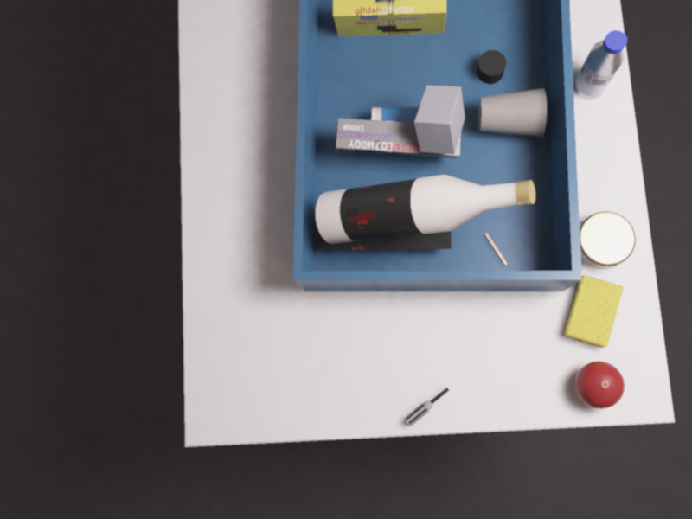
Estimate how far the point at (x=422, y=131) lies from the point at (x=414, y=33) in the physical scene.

~24.9 centimetres

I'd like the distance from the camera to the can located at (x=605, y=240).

~110.6 centimetres

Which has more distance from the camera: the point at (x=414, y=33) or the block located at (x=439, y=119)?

the point at (x=414, y=33)

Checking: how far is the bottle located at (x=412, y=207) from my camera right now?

~97.8 centimetres

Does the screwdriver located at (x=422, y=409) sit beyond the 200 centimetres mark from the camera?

no

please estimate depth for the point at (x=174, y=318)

~201.7 centimetres

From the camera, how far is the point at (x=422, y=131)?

~105.7 centimetres

